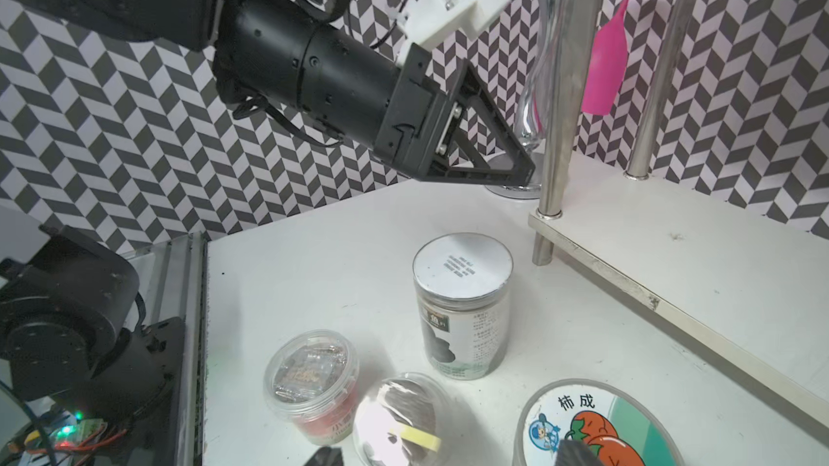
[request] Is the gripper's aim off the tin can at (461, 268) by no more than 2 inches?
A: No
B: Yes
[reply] B
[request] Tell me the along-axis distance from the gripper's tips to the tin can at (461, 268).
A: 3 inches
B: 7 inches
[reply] B
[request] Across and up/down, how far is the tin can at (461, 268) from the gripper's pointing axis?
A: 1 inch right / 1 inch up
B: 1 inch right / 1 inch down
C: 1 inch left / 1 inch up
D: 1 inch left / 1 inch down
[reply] B
